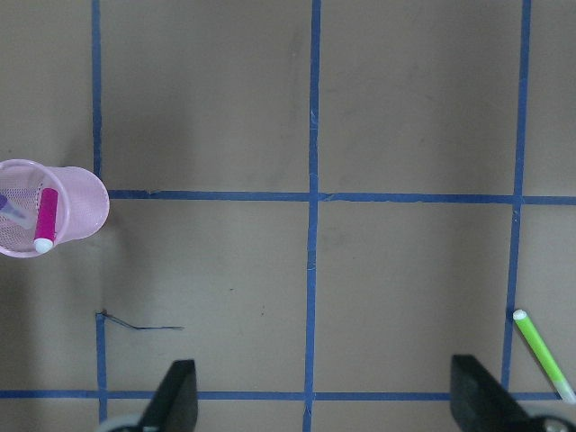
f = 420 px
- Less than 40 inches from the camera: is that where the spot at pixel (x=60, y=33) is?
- Yes
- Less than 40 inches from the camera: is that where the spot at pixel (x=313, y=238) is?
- Yes
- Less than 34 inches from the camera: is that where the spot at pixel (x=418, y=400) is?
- Yes
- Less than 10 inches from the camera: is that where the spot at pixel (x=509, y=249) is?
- No
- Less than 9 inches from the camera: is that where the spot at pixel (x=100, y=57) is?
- No
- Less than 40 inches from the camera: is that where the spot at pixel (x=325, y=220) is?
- Yes
